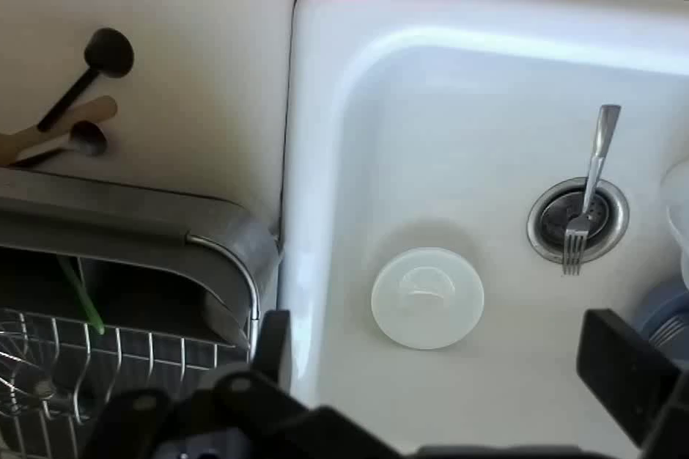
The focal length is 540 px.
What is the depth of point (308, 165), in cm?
43.0
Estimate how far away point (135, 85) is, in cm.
43.0
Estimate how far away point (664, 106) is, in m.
0.56
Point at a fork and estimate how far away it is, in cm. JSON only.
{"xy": [577, 228], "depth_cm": 64.1}
